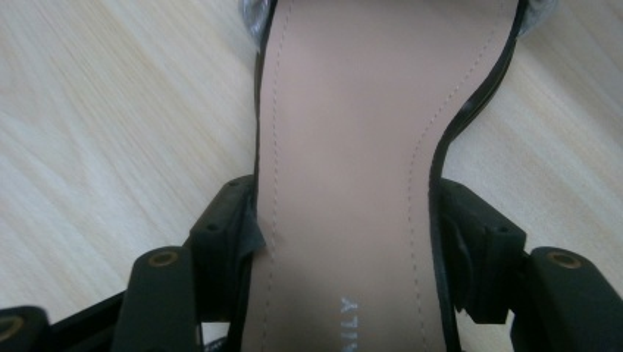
I need to know which of pixel 83,254 and pixel 393,239 is farther from the camera. -> Pixel 83,254.
nearer the camera? pixel 169,238 or pixel 356,241 -> Pixel 356,241.
how far away is pixel 557,126 from the camera in this shot
(Unit: millimeters) Roughly is fine. -> 115 millimetres.
Distance from camera to pixel 187,27: does it exceed 200 millimetres? -> No.
If you measured straight from pixel 187,27 to pixel 466,184 with a ruler, what would you get, in millimeters? Roughly is fine. -> 119 millimetres.
